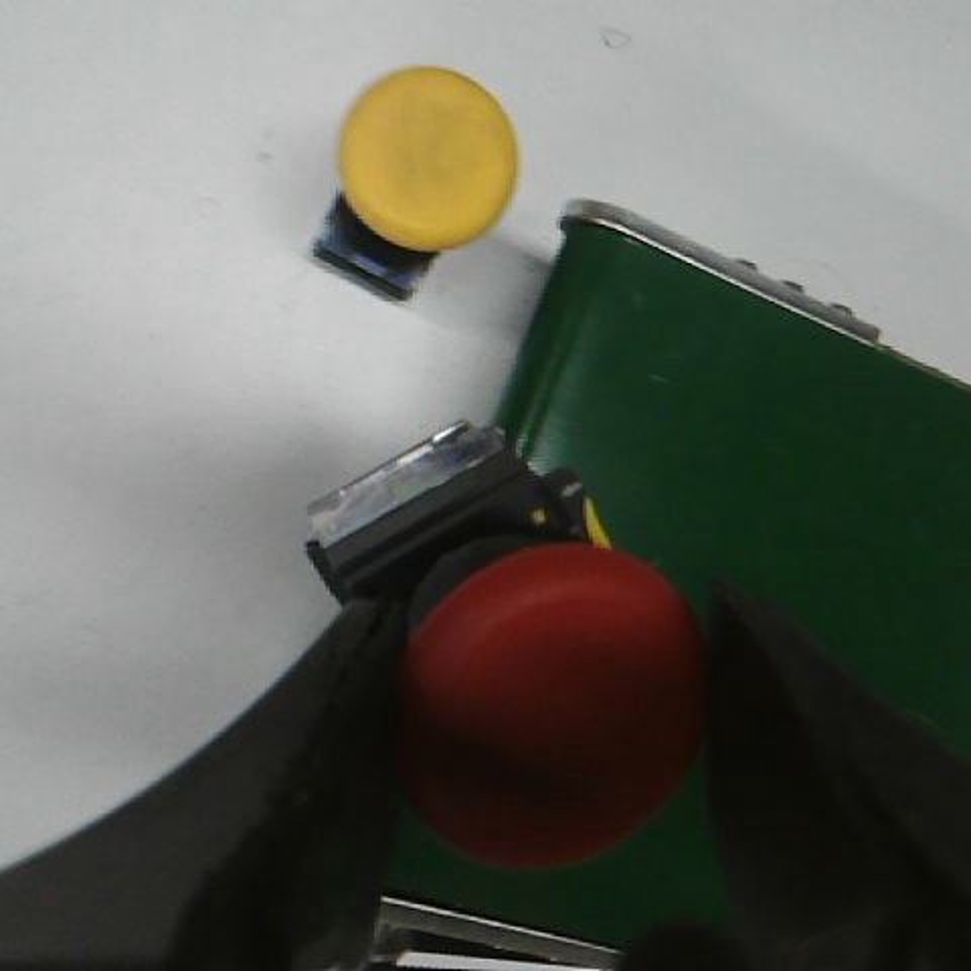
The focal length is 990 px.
the red button at 553,698 grasp width:
1.4 inches
depth to the red button at 553,698:
4.3 inches
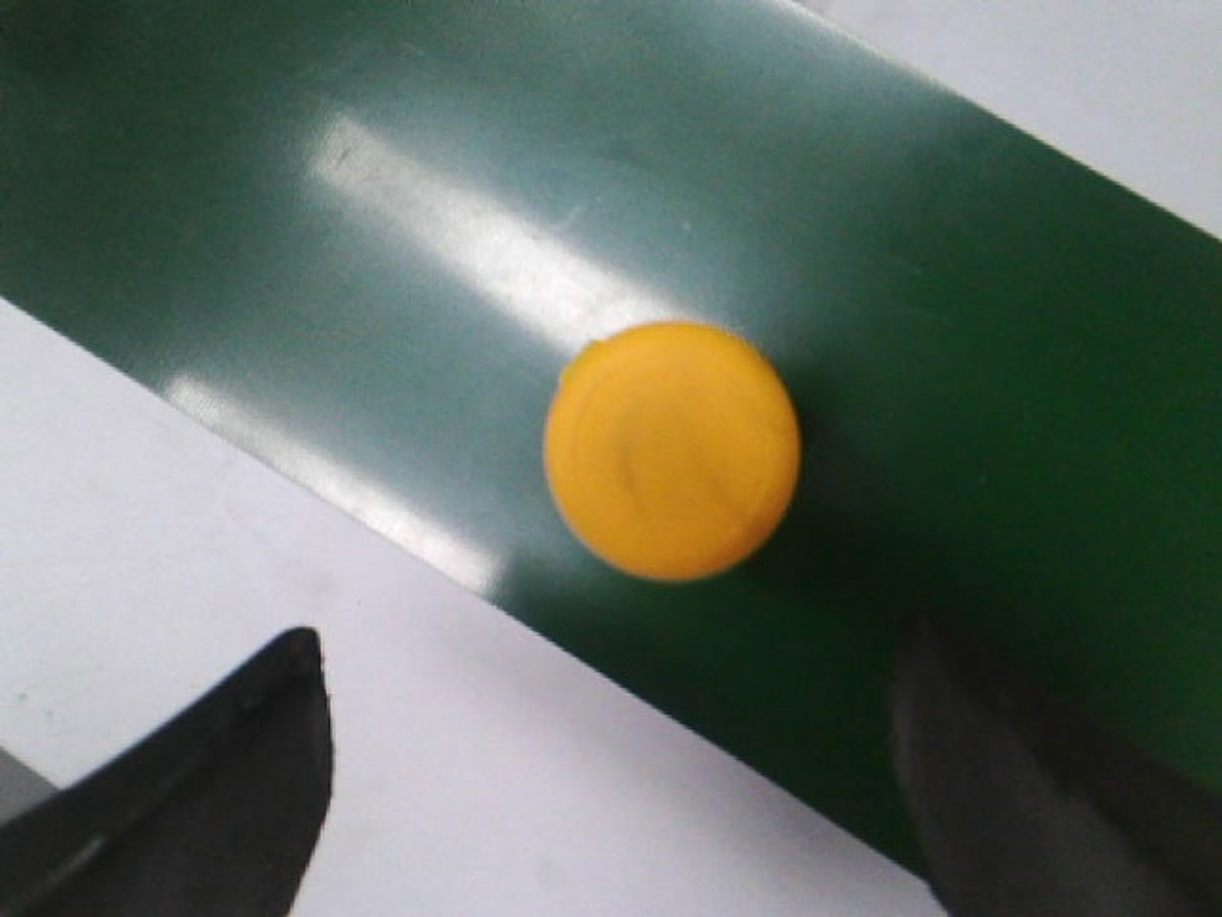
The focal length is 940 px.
the yellow button at 669,449 grasp width:
1.7 inches
depth to the yellow button at 669,449:
6.1 inches
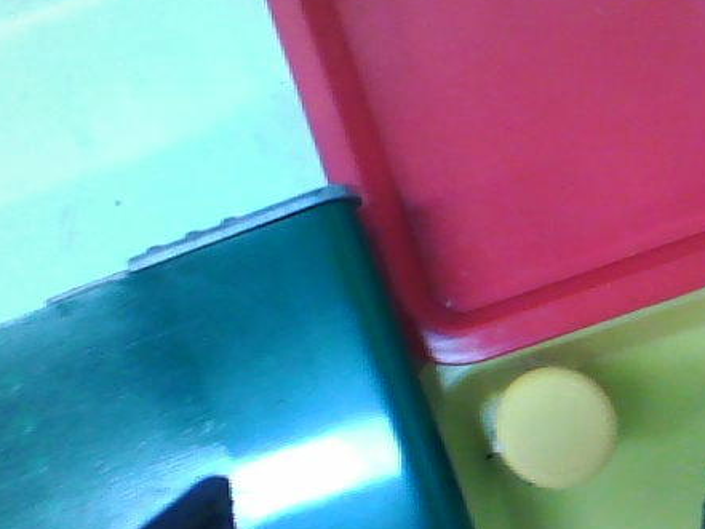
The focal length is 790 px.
depth to the yellow button at 550,427:
9.5 inches
